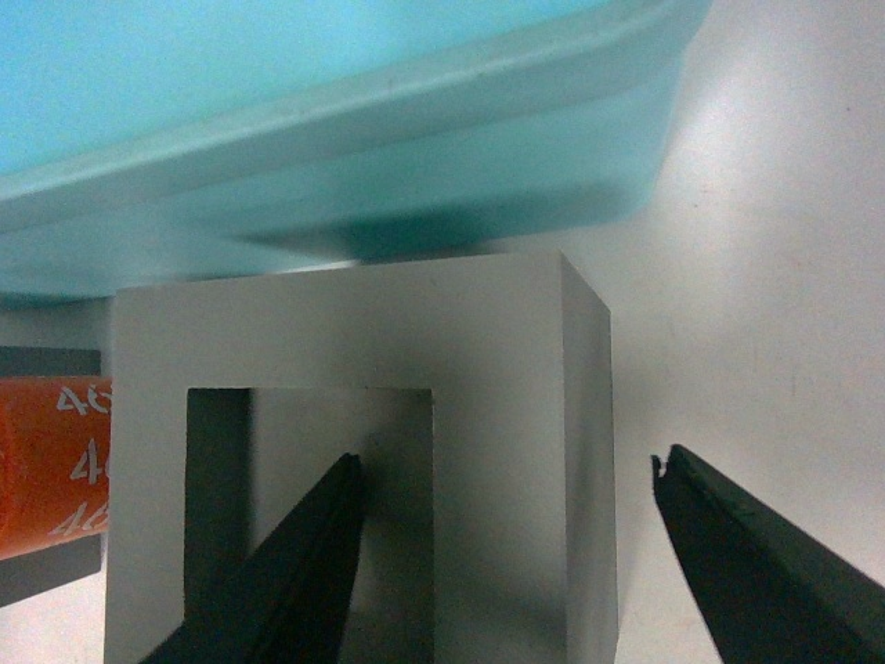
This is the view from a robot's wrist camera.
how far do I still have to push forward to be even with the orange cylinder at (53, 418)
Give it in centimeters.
3.5cm
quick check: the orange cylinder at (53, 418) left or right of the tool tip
left
